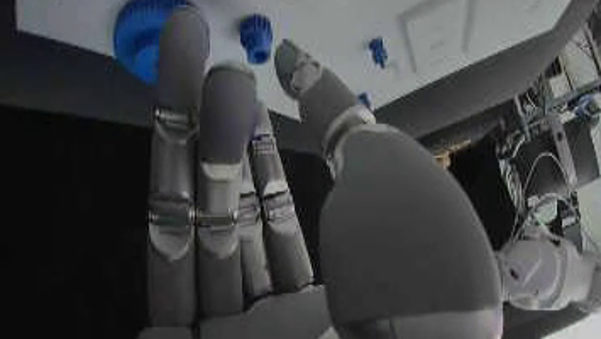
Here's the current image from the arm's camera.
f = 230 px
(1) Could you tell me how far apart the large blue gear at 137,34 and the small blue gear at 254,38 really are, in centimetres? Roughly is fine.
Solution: approximately 7 centimetres
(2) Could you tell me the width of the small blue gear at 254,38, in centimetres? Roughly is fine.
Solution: approximately 2 centimetres
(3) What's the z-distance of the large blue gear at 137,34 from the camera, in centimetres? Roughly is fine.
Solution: approximately 10 centimetres
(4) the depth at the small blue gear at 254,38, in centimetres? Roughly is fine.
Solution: approximately 13 centimetres
